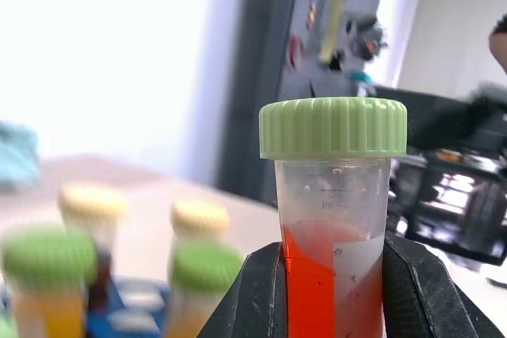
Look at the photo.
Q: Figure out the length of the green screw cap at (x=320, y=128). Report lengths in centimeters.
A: 3.2 centimetres
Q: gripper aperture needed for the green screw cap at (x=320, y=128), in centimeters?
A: 1.2 centimetres
